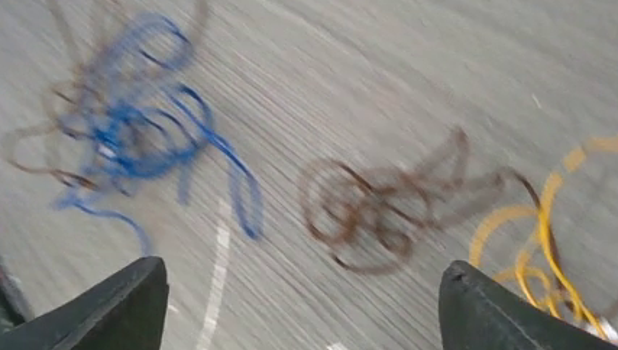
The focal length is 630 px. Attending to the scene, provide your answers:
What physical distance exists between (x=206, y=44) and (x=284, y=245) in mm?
137

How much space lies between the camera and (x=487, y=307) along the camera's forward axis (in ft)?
0.362

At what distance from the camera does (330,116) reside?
311 mm

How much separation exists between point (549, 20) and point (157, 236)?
221 millimetres

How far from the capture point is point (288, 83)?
32.9 centimetres

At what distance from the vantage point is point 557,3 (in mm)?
277

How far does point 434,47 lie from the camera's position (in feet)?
0.976

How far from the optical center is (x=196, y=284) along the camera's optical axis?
12.38 inches

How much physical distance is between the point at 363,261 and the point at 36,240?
0.701 ft

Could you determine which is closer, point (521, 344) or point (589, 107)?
point (521, 344)

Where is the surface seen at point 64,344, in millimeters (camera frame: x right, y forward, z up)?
(-36, 91, -25)

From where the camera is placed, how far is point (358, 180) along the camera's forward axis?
29.2 centimetres

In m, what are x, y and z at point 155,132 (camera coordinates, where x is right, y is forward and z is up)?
(-0.088, 0.361, 0.024)

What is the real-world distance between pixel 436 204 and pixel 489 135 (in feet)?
0.124

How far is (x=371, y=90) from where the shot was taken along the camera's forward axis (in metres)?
0.305

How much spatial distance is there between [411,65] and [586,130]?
8.6 centimetres

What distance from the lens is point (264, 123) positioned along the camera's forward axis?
1.075 ft

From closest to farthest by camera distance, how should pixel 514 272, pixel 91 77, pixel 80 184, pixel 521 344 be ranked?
pixel 521 344 → pixel 514 272 → pixel 80 184 → pixel 91 77

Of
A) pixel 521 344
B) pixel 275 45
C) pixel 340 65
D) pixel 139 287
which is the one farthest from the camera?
pixel 275 45

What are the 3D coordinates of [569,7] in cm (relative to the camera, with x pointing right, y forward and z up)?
(11.4, 27.4, 7.3)

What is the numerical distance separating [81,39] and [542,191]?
0.313 meters

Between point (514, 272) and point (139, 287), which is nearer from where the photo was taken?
point (139, 287)

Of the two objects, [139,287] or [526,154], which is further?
[526,154]
